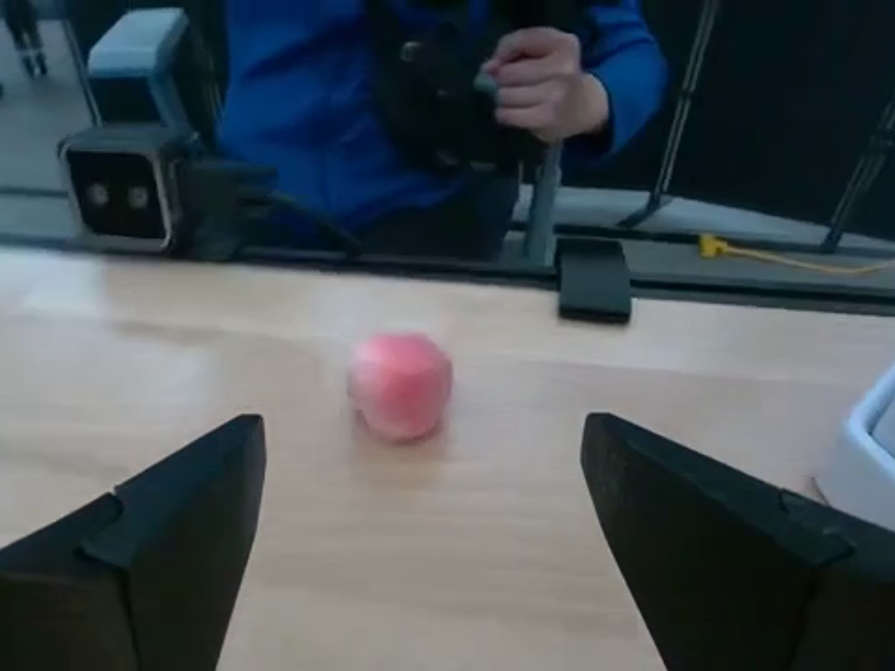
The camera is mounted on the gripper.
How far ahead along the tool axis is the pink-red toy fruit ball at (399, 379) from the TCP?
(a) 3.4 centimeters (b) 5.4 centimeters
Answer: b
